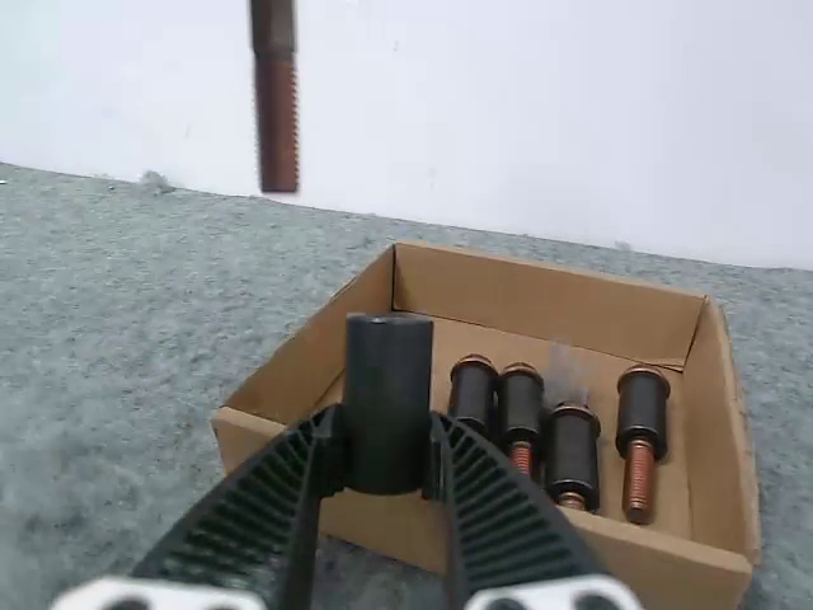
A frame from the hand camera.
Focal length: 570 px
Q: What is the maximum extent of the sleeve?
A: About 0.04 metres, I think.
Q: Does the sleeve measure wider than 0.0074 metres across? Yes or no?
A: Yes.
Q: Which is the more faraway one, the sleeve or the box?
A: The box is further away.
